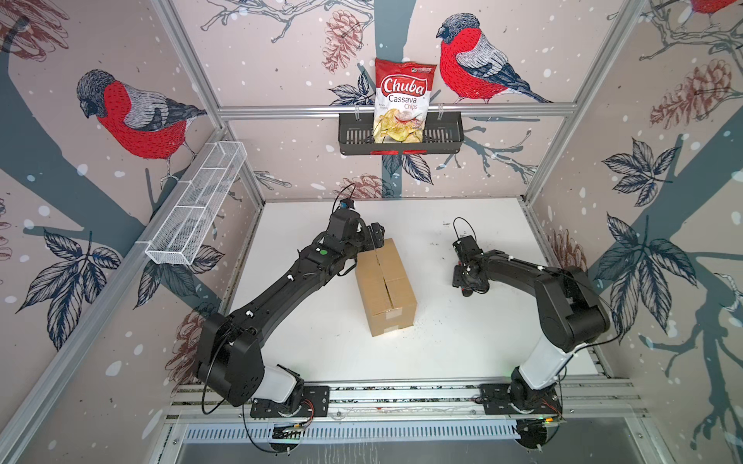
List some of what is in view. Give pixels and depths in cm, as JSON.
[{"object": "brown cardboard express box", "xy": [390, 300], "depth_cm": 76.3}, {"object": "aluminium base rail", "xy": [596, 410], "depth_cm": 73.5}, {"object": "Chuba cassava chips bag", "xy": [402, 88], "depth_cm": 84.4}]
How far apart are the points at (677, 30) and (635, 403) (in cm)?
91.7
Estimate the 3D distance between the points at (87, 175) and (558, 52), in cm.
122.1
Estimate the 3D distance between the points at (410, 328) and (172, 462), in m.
0.671
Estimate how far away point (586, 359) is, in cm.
82.1
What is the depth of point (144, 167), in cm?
69.4
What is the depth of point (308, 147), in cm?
108.6
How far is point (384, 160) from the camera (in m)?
1.140
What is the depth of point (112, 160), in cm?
60.7
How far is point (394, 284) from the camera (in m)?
0.800
